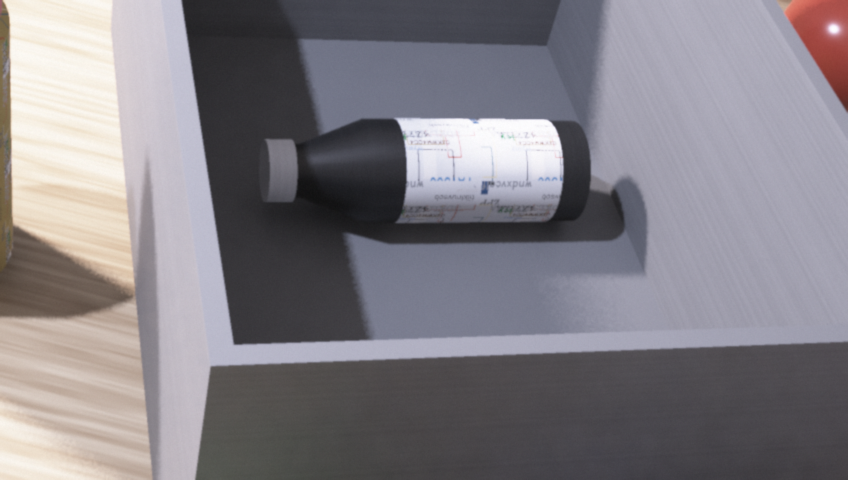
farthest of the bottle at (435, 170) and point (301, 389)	The bottle at (435, 170)
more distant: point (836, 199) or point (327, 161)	Point (327, 161)
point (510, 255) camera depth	699 millimetres
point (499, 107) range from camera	782 millimetres
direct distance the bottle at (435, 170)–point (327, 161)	51 millimetres
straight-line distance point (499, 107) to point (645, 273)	137 millimetres
